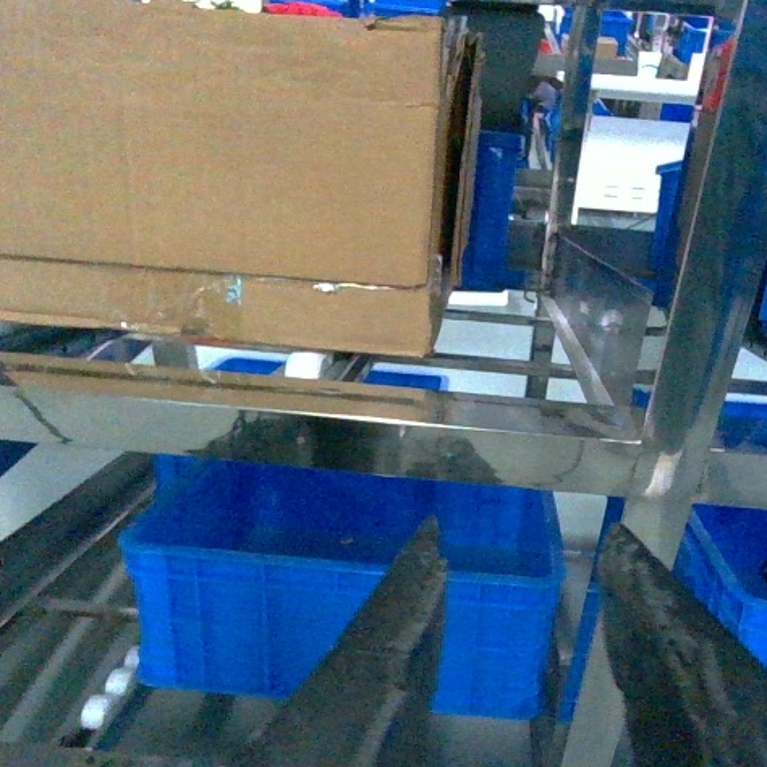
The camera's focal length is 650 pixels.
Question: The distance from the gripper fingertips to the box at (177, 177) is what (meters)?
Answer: 0.370

